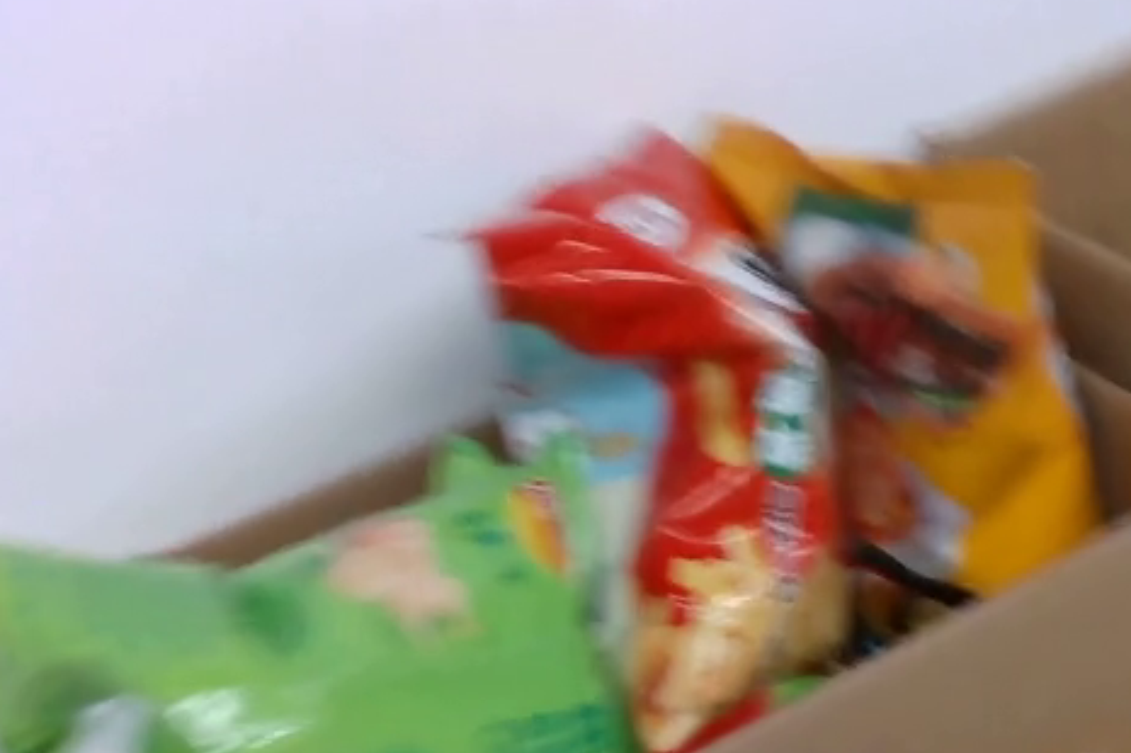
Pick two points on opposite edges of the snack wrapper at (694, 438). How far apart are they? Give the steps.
Actual size ~ 16.5 cm
Endpoints: (605, 165), (774, 680)
Size in pixels = sqrt((774 - 605)**2 + (680 - 165)**2) = 542 px
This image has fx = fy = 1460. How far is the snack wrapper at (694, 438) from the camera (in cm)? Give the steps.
Depth = focal length * actual size / size in pixels = 1460 * 16.5 / 542 = 44.4 cm
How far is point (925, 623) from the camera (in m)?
0.464
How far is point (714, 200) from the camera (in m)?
0.459
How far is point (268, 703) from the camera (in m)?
0.323
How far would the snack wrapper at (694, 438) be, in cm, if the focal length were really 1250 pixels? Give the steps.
Depth = focal length * actual size / size in pixels = 1250 * 16.5 / 542 = 38.1 cm
